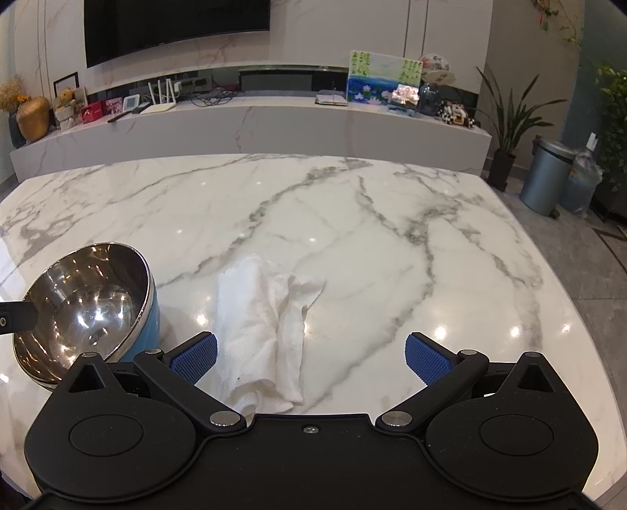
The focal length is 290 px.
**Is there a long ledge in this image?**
Yes.

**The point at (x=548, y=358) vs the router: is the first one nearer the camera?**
Yes.

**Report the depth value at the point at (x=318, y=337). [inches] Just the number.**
9.1

